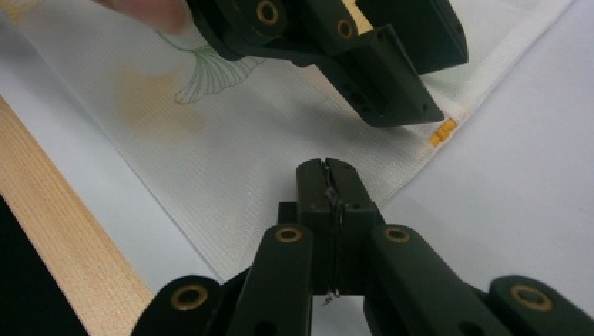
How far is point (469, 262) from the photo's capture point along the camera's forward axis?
101 millimetres

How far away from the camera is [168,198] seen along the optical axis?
123 millimetres

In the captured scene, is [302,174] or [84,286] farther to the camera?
[84,286]

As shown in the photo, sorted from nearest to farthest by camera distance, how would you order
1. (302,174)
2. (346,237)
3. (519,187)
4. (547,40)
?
(346,237) → (302,174) → (519,187) → (547,40)

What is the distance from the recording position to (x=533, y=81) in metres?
0.123

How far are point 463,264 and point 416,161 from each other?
0.124 feet

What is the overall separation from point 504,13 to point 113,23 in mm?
189

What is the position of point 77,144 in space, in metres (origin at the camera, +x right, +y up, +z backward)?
(-0.097, 0.010, -0.137)

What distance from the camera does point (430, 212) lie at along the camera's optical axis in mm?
108

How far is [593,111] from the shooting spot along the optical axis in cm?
11.6

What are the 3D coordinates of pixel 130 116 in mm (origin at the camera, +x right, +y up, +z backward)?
(-74, 23, -138)

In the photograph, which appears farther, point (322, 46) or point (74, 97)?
point (74, 97)

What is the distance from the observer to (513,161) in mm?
112

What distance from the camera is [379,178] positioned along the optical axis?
113 millimetres

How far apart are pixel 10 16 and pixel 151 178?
0.457ft

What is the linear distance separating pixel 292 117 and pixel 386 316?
0.287 ft

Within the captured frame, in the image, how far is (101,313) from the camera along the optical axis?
11.6 centimetres

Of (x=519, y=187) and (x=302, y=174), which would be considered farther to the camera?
(x=519, y=187)

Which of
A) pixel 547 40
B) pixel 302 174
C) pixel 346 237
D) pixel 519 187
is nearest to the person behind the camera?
pixel 346 237

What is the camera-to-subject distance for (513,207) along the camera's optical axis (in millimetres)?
106

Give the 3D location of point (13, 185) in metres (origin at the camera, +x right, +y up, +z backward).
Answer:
(-0.130, -0.008, -0.141)

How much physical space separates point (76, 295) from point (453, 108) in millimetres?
163
